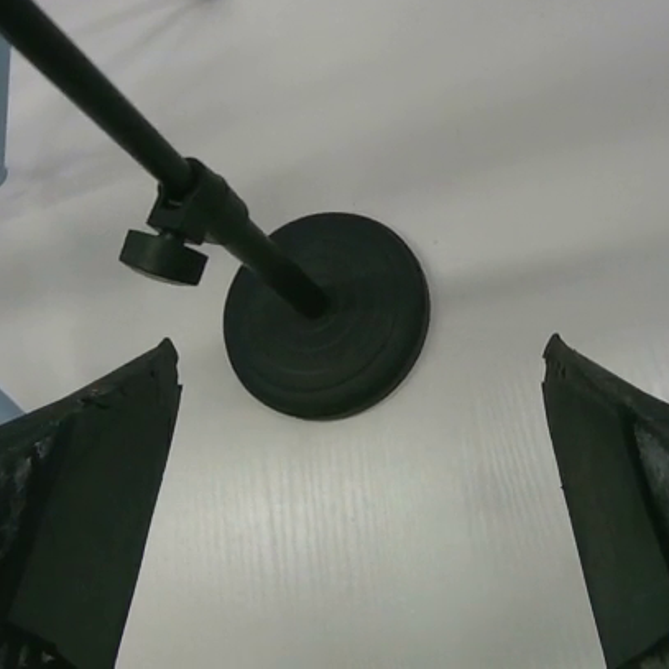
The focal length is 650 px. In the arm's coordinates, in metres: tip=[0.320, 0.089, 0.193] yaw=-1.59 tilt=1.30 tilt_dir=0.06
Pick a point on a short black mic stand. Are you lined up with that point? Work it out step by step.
Short black mic stand: pixel (327, 298)
Where the gripper would land if it went straight down: (480, 465)
Gap right in the image: about -0.070 m
Gap up in the image: about 0.086 m
Image right, in the arm's axes = (cos(yaw), sin(yaw)) = (cos(-1.59), sin(-1.59)) = (-0.019, -1.000)
Image up, in the arm's axes = (-sin(yaw), cos(yaw)) = (1.000, -0.019)
Move = gap right * image right + gap up * image up = -0.070 * (-0.019, -1.000) + 0.086 * (1.000, -0.019) = (0.087, 0.068) m
New position = tip + move = (0.320, 0.089) + (0.087, 0.068) = (0.407, 0.157) m
Distance to move = sqrt(0.087^2 + 0.068^2) = 0.110 m
Lined up (within 0.02 m)? 0.110 >= 0.02, so no
